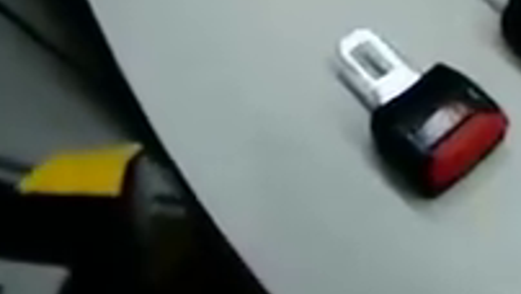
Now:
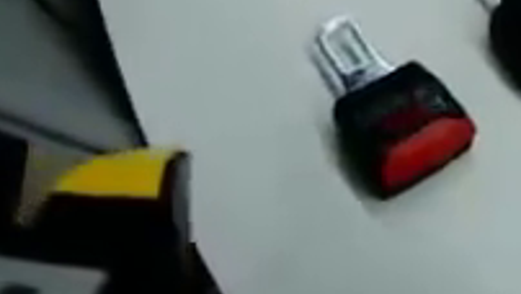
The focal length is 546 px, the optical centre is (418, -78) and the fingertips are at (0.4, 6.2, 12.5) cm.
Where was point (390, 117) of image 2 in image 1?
[427, 120]
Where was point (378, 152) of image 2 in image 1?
[420, 155]
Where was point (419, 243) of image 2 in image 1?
[469, 237]
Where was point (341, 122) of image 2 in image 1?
[378, 130]
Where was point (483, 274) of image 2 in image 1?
out of view
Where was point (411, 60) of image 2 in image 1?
[437, 63]
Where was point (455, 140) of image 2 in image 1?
[491, 134]
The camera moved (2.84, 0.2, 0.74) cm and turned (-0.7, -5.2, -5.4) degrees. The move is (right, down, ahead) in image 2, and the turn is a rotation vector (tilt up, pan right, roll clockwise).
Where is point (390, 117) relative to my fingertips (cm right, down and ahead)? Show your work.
Same point in image 1: (427, 120)
Lens distortion: small
Without the rotation = (427, 120) rotated by (0.7, 5.2, 5.4) degrees = (458, 116)
Shift in x = 458 − 390 = 68 px
Pixels from centre = 458 − 418 = 40 px
Depth = (focal length × move right − pixels from centre × move ahead) ÷ shift = (546 × 2.84 − 40 × 0.74) ÷ 68 = (1550.64 − 29.6) ÷ 68 = 1521.04 ÷ 68 = 22.4 cm
Right of the camera ≈ -1.2 cm
Down from the camera ≈ 8.4 cm
From the fingertips = (right, down, depth) − fingertips = (-1.2, 8.4, 22.4) − (0.4, 6.2, 12.5) = (-1.6, 2.2, 9.9) cm
If I closed now, would that point be between the fingertips? no
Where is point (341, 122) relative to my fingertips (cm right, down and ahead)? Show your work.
Same point in image 1: (378, 130)
Lens distortion: large, but it has little effect on this depth
Without the rotation = (378, 130) rotated by (0.7, 5.2, 5.4) degrees = (409, 119)
Shift in x = 409 − 341 = 68 px
Pixels from centre = 409 − 418 = -9 px
Depth = (focal length × move right − pixels from centre × move ahead) ÷ shift = (546 × 2.84 − (-9) × 0.74) ÷ 68 = (1550.64 − (-6.66)) ÷ 68 = 1557.3 ÷ 68 = 22.9 cm
Right of the camera ≈ -3.4 cm
Down from the camera ≈ 8.9 cm
From the fingertips = (right, down, depth) − fingertips = (-3.4, 8.9, 22.9) − (0.4, 6.2, 12.5) = (-3.8, 2.7, 10.4) cm
If I closed now, would that point be between the fingertips? no
